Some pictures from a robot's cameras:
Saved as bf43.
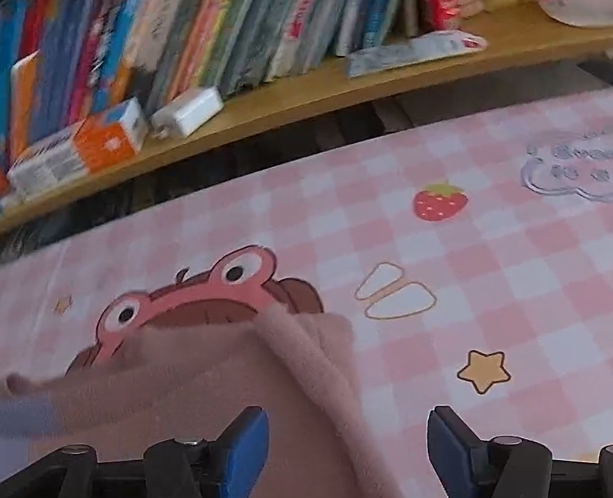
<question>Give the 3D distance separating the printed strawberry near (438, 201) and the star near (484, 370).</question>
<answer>about 5.6 inches</answer>
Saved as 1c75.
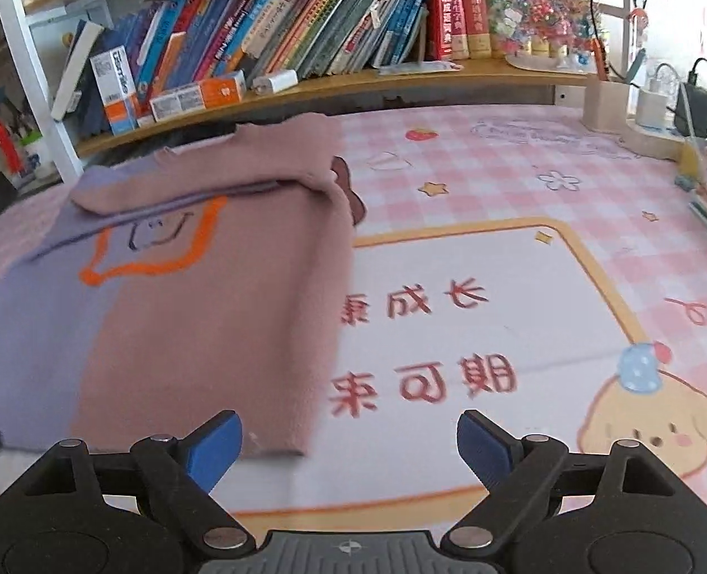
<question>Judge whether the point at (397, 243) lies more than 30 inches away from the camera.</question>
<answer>nope</answer>
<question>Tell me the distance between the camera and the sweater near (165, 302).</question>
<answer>about 11.1 inches</answer>
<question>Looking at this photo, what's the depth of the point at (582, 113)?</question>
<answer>about 20.2 inches</answer>
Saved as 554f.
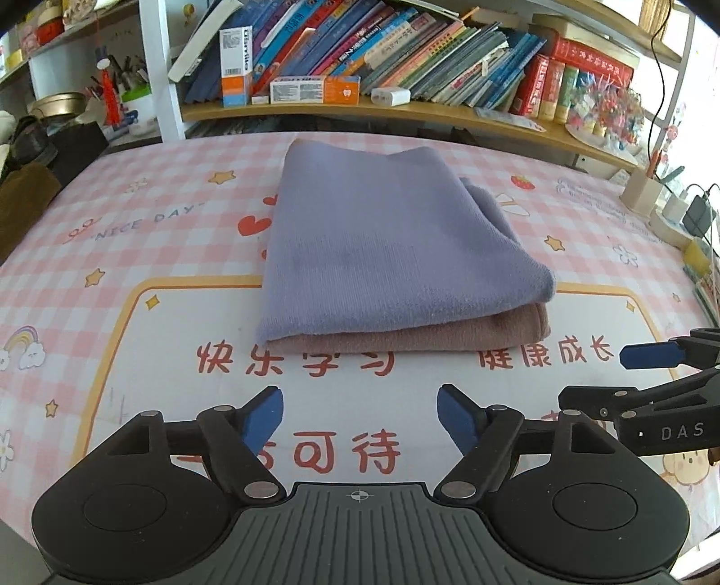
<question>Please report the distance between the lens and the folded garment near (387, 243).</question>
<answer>about 9.0 inches</answer>
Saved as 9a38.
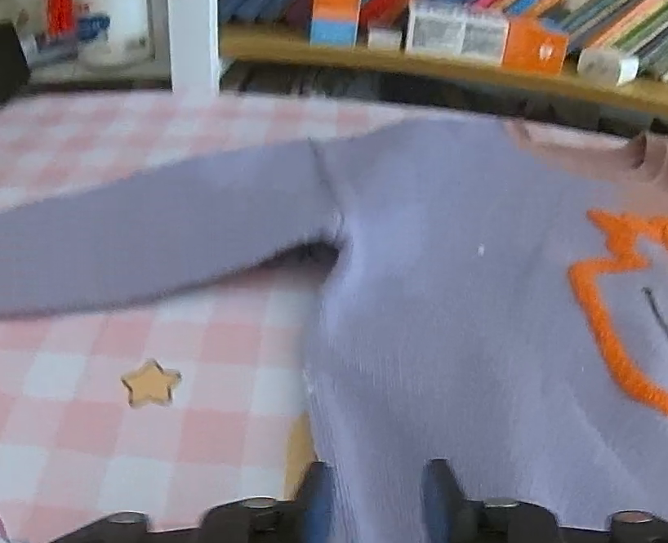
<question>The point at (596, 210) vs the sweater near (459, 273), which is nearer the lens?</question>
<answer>the sweater near (459, 273)</answer>
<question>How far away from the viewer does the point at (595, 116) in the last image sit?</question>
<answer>about 30.0 inches</answer>
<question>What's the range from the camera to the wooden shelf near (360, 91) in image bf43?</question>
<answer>about 17.2 inches</answer>
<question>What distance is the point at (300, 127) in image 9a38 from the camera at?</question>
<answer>about 18.6 inches</answer>
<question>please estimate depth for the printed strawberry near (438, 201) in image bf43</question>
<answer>about 13.7 inches</answer>
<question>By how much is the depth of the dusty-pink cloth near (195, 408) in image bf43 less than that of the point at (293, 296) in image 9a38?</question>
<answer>2.3 inches</answer>
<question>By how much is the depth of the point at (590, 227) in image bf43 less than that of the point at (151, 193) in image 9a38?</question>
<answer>3.3 inches</answer>
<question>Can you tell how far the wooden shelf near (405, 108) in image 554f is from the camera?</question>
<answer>about 18.9 inches</answer>
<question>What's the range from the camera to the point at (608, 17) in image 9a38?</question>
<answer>about 21.2 inches</answer>
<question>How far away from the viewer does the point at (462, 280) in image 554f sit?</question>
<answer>about 8.1 inches</answer>
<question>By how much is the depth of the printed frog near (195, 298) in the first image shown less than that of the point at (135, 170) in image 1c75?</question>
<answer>5.8 inches</answer>
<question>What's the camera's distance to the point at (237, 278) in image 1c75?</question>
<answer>about 11.5 inches</answer>
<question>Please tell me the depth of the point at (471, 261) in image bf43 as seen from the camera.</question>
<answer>about 11.6 inches</answer>
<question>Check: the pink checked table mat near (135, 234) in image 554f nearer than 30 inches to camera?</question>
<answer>yep</answer>
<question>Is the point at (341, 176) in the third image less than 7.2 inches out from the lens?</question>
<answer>nope</answer>
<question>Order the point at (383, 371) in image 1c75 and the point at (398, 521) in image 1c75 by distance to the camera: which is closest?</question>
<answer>the point at (398, 521) in image 1c75</answer>
